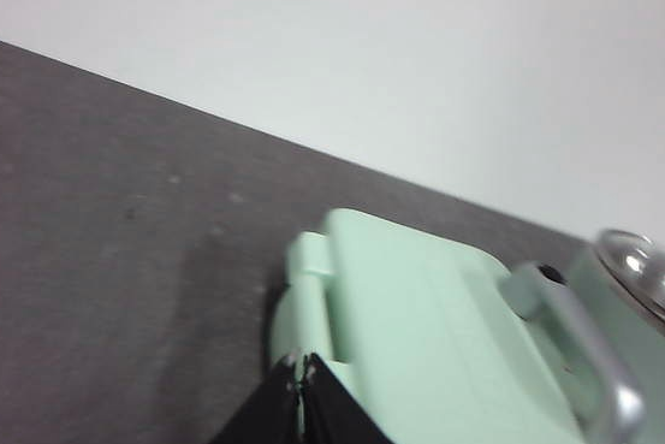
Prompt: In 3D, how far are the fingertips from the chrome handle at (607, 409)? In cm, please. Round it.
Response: Right now, the chrome handle is 25 centimeters from the gripper tips.

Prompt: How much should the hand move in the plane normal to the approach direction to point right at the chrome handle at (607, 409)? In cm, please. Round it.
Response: To line the gripper up with the chrome handle at (607, 409) in its own frame, it should move 16 centimeters to the right and 12 centimeters down.

